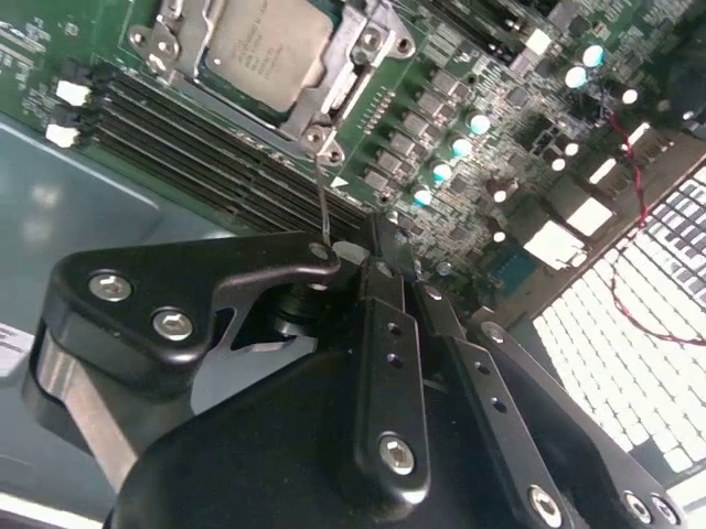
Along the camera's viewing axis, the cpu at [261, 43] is 0.174 m out.
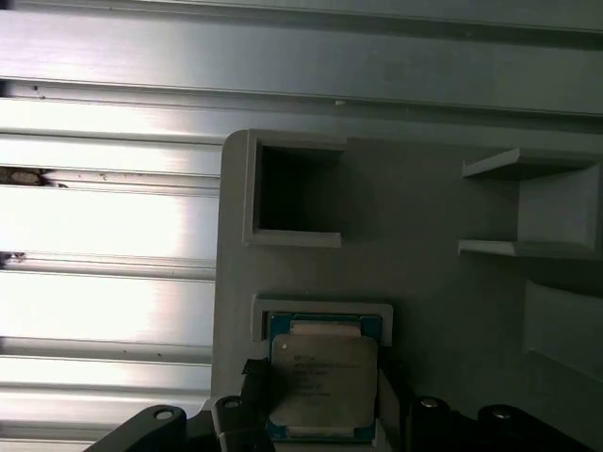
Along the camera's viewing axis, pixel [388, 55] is 0.171 m out.
